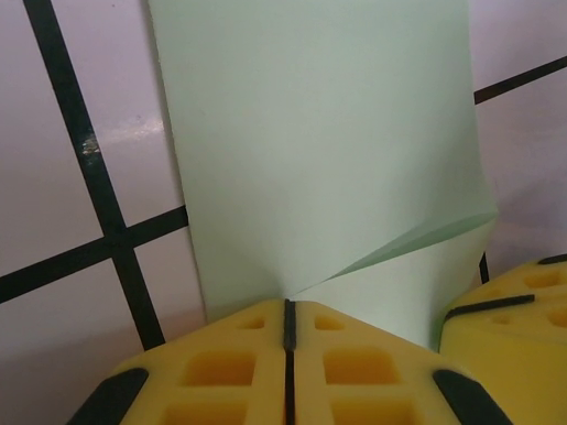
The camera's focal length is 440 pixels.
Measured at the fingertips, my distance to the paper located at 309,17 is 67 mm.
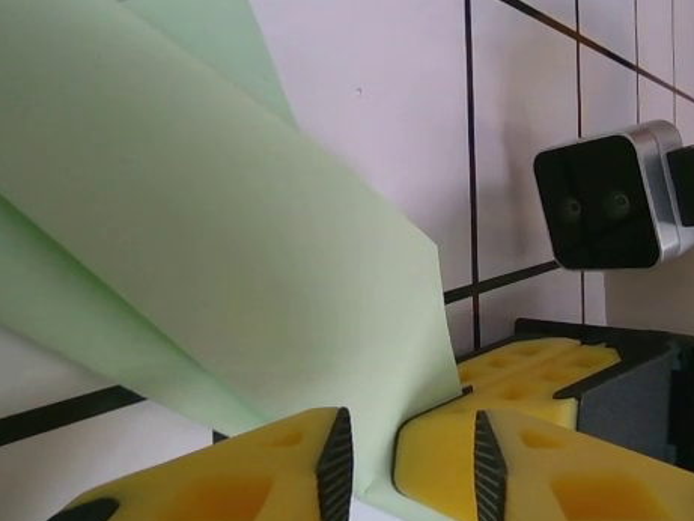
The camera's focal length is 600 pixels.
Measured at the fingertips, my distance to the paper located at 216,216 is 54 mm.
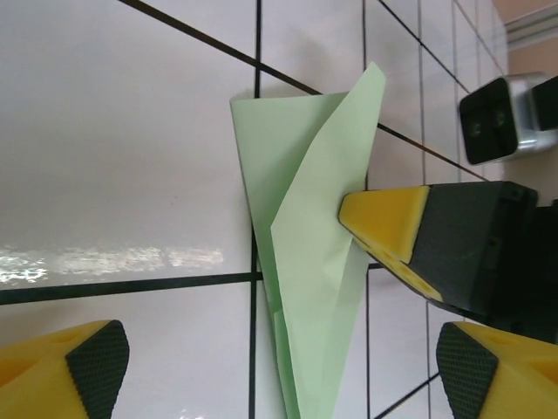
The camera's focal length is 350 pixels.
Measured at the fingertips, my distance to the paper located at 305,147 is 117 mm.
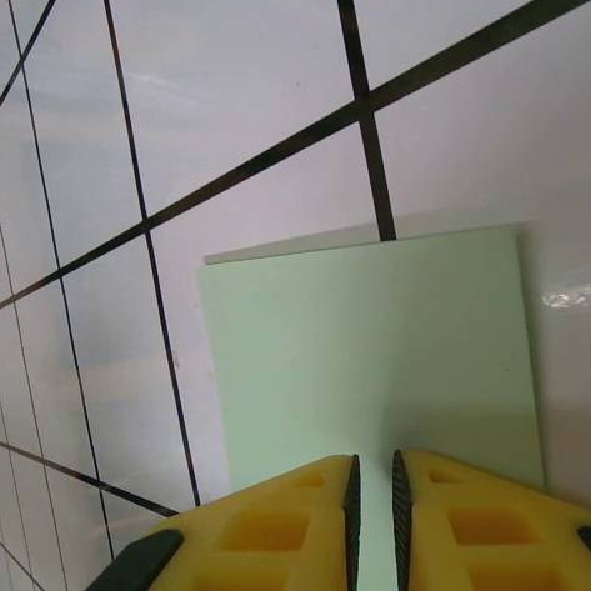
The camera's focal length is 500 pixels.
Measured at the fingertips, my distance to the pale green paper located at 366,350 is 24 mm.
